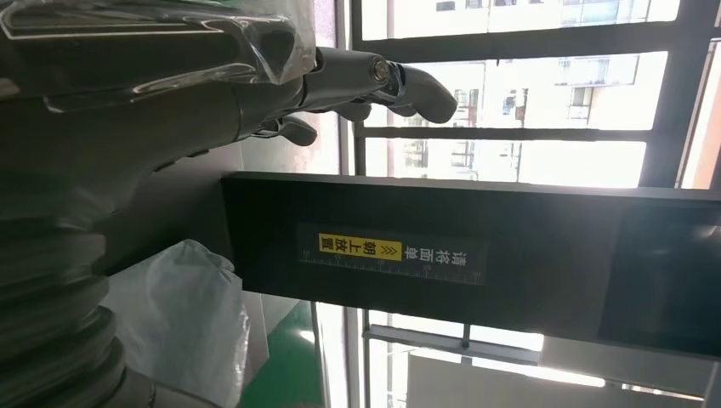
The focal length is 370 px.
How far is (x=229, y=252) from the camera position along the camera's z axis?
316 mm
